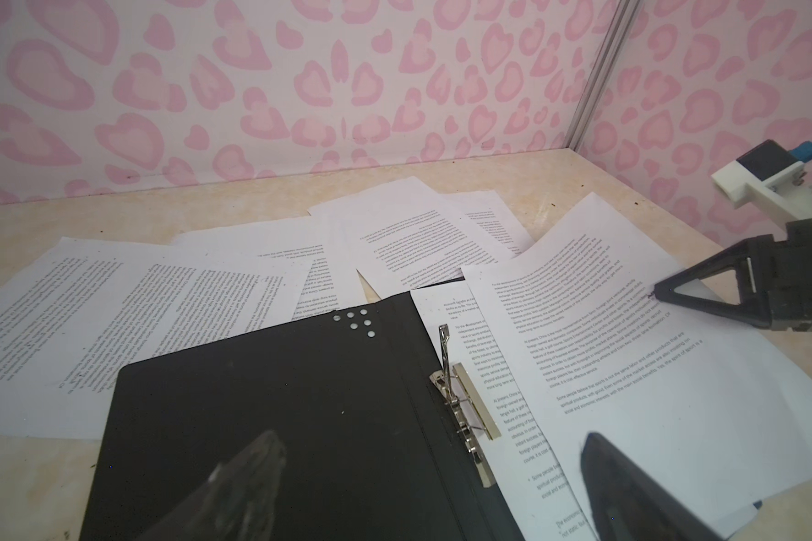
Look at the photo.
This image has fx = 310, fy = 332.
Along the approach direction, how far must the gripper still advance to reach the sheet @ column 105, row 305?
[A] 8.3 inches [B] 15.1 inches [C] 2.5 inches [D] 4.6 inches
A
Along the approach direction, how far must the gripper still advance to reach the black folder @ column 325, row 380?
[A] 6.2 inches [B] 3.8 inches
A
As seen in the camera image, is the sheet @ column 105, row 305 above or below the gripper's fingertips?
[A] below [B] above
B
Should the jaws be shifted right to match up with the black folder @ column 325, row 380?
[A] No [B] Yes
A
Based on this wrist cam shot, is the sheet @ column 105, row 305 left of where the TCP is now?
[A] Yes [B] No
A
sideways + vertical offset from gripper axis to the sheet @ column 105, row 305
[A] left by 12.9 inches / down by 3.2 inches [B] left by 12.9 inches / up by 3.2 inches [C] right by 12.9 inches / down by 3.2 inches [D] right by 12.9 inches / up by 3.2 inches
A
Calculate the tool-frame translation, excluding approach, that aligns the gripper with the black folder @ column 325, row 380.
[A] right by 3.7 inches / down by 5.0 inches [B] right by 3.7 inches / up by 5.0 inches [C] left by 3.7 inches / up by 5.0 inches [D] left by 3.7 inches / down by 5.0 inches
D
